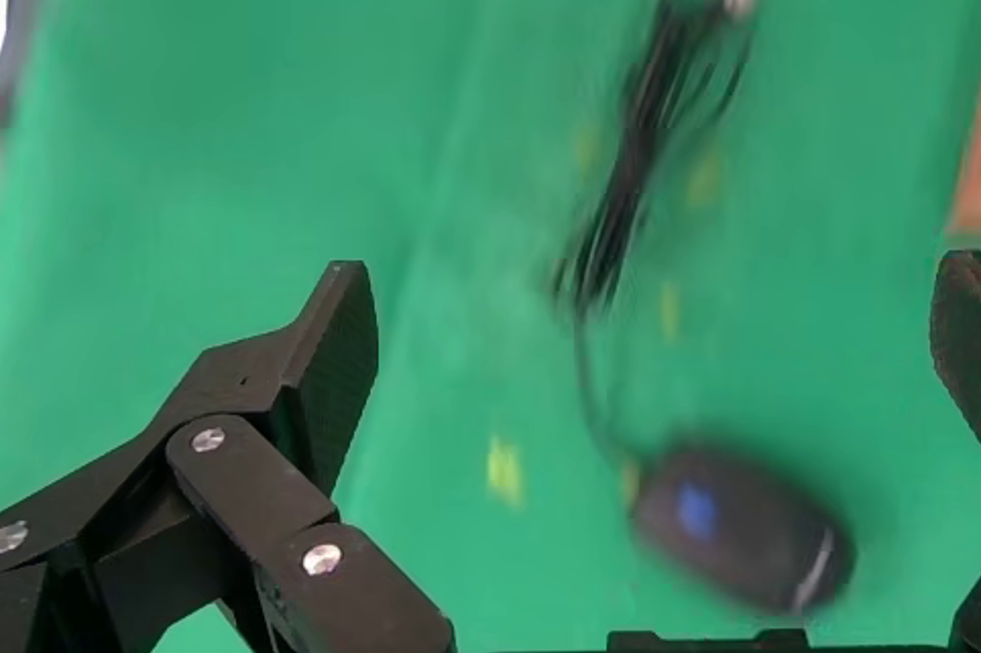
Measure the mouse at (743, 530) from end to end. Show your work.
True span ≈ 9.6 cm
Edges: (643, 472), (834, 582)
Span in pixels = √((834 − 643)² + (582 − 472)²) = 220 px
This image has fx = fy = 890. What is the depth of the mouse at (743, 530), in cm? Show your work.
Distance from the camera = focal length × true span ÷ span in pixels = 890 × 9.6 ÷ 220 = 38.8 cm
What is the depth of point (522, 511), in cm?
38.7
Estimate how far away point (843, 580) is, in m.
0.398
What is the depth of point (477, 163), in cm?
36.8
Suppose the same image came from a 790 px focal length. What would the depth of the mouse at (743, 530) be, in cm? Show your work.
Distance from the camera = focal length × true span ÷ span in pixels = 790 × 9.6 ÷ 220 = 34.5 cm
